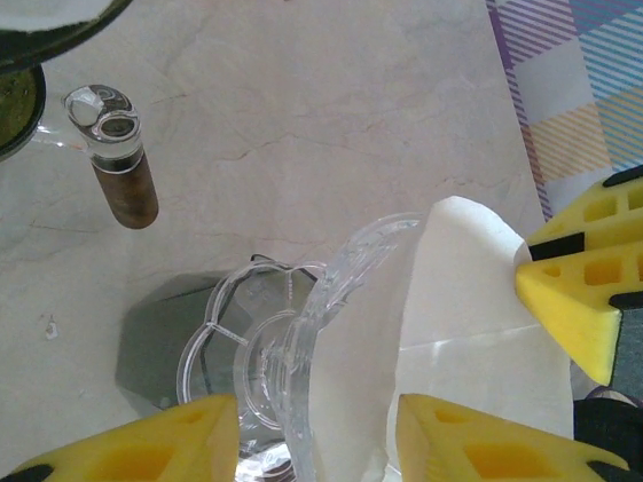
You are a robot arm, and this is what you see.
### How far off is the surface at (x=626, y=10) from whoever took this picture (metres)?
0.552 m

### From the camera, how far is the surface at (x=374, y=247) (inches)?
4.7 in

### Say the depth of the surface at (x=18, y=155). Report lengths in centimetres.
22.1 cm

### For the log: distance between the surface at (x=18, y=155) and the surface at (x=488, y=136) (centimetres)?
48.7 cm

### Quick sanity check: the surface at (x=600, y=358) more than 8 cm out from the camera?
yes

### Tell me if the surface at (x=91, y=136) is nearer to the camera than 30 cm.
yes

